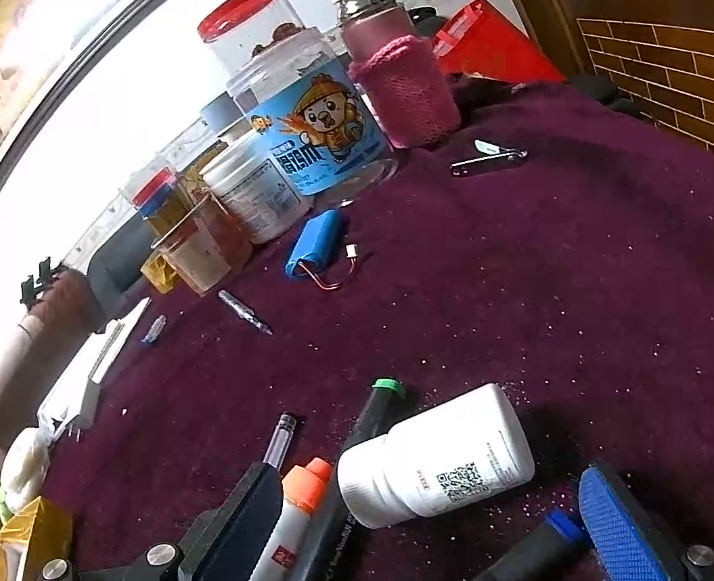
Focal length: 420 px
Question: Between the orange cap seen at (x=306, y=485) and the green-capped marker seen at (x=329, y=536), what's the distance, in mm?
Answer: roughly 24 millimeters

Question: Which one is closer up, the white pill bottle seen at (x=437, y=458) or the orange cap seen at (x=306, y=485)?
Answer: Should be the white pill bottle.

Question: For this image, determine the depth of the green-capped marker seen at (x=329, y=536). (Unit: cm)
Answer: The green-capped marker seen at (x=329, y=536) sits about 12.7 centimeters away.

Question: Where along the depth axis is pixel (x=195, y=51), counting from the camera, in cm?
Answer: Approximately 136.6 centimeters.

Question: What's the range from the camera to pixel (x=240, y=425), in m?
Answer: I'd estimate 0.227 meters.

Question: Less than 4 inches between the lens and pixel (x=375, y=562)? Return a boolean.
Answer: false

